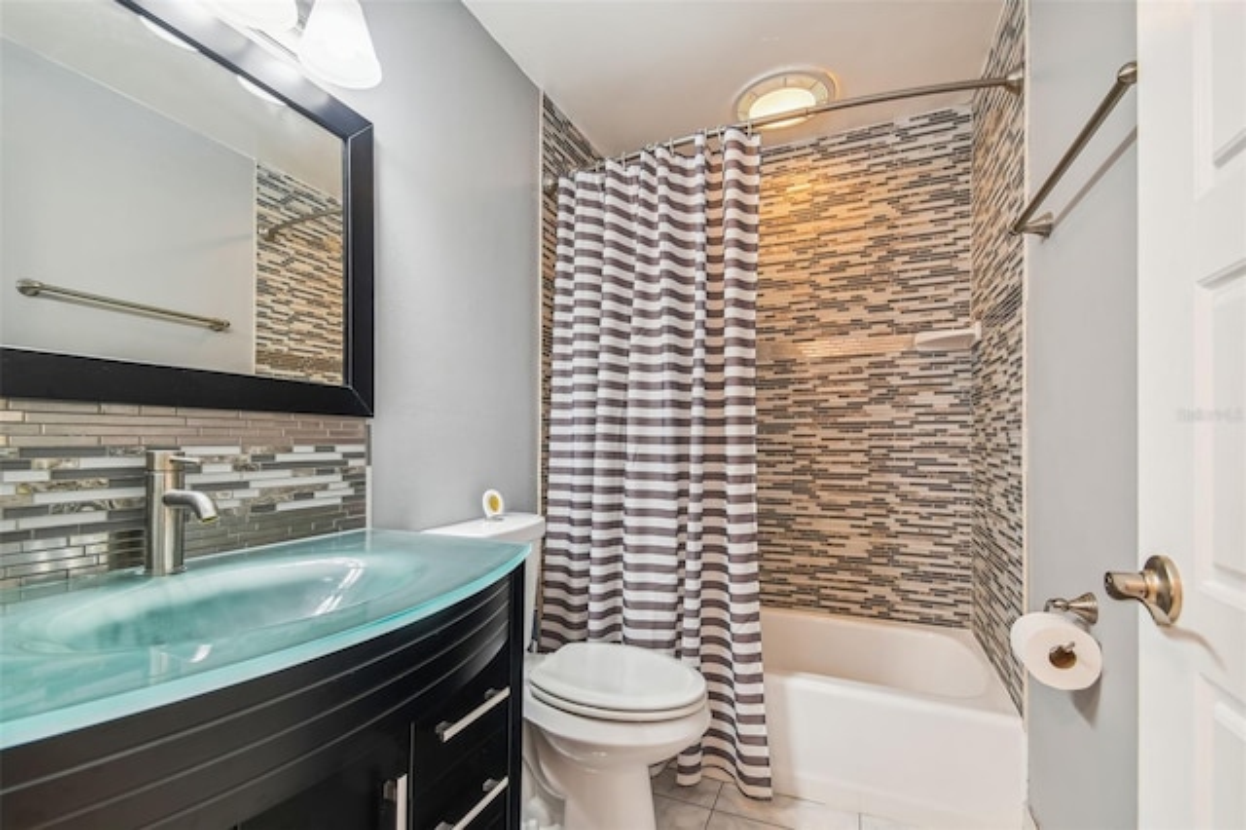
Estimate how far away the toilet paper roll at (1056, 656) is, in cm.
104.2
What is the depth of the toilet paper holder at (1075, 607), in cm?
103.7
